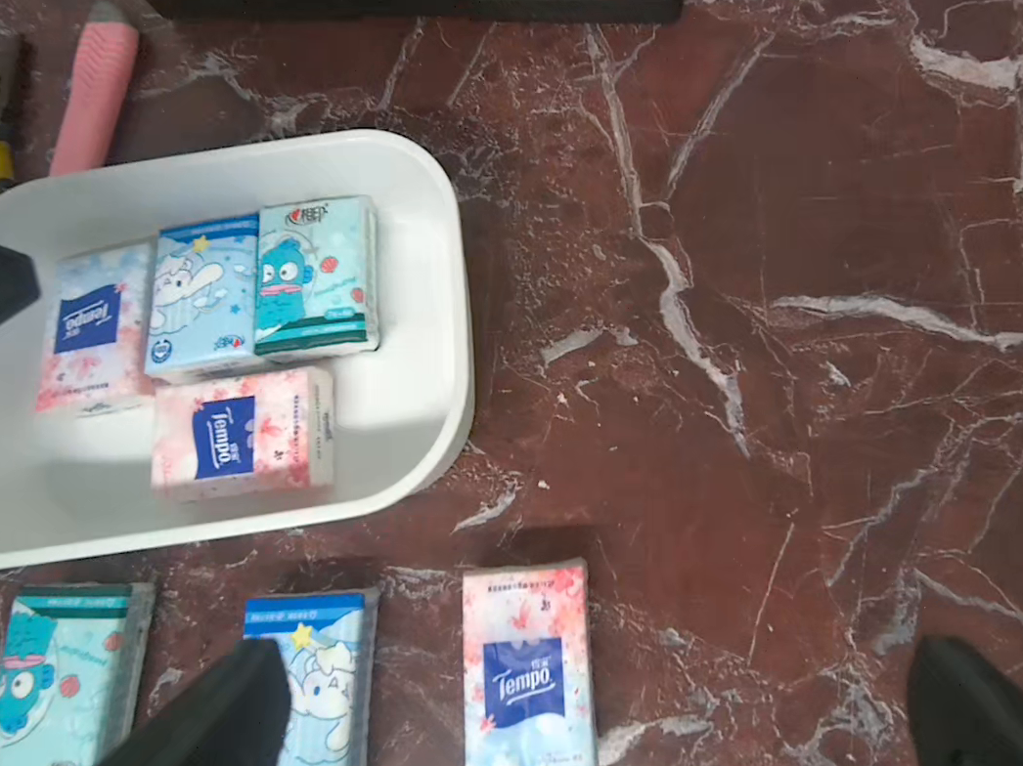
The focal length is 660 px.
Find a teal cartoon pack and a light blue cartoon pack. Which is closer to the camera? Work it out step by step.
Teal cartoon pack: at (312, 236), depth ~ 33.2 cm
Light blue cartoon pack: at (319, 627), depth ~ 28.3 cm
Compare the depths: 28.3 < 33.2
Closer to the camera: light blue cartoon pack
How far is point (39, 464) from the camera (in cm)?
33.4
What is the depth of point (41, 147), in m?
0.398
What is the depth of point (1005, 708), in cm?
7.6
